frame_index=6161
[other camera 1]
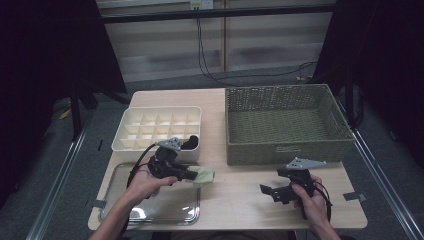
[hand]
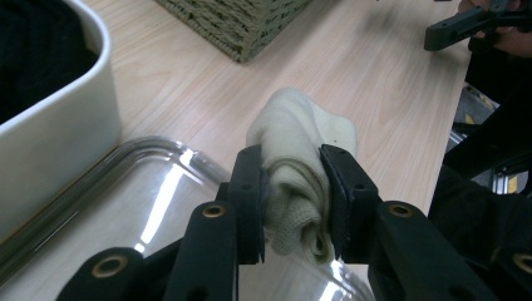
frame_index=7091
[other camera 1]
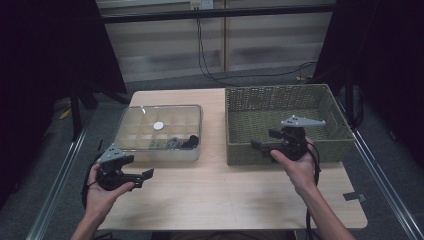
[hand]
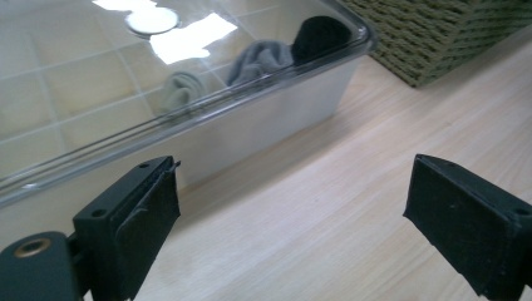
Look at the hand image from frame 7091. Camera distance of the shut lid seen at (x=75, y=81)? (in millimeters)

226 millimetres

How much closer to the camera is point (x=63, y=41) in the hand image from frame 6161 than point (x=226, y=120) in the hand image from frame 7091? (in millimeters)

59 millimetres

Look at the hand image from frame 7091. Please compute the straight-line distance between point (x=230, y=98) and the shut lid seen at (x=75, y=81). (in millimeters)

153 millimetres

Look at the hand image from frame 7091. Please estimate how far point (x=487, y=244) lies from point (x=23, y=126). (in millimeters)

306 millimetres

